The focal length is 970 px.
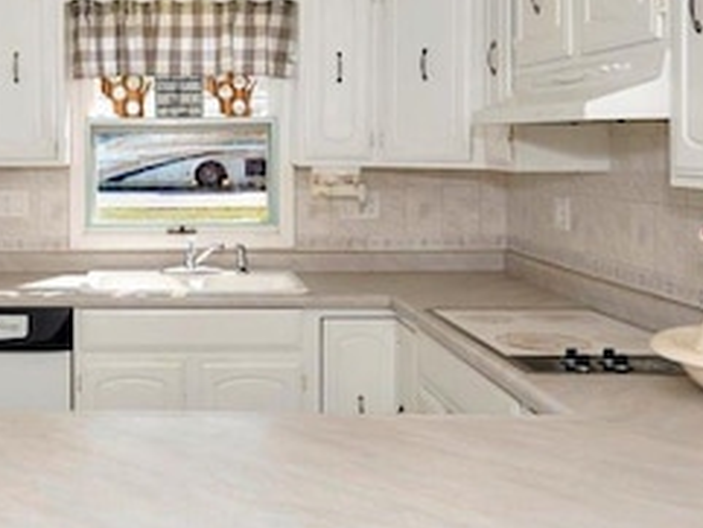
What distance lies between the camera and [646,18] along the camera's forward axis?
2.28m

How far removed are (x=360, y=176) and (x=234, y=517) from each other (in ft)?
9.12

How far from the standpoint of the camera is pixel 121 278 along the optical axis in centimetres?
377

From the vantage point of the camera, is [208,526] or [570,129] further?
[570,129]

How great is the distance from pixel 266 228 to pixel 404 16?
104cm

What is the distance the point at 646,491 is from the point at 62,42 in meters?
2.77

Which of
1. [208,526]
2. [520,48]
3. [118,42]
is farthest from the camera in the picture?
[118,42]

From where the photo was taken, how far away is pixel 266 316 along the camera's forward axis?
138 inches

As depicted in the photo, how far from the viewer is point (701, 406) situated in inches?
83.2

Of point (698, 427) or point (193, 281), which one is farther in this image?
point (193, 281)

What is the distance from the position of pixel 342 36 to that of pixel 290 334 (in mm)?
1178

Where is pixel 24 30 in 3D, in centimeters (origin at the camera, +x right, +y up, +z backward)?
(-126, 90, -353)

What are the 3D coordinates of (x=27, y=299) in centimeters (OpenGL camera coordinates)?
(-114, -13, -332)

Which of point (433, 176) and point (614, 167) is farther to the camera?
point (433, 176)

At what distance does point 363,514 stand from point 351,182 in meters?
2.72

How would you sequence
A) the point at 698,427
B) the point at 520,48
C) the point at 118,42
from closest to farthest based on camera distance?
the point at 698,427, the point at 520,48, the point at 118,42

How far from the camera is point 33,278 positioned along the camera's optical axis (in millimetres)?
3751

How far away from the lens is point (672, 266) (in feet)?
9.45

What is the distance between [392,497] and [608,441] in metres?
0.50

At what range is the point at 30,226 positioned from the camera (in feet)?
12.8

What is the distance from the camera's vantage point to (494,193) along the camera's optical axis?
4173 millimetres

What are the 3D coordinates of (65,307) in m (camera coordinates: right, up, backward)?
(-1.00, -0.16, -3.32)

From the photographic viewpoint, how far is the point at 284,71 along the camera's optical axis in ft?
12.6
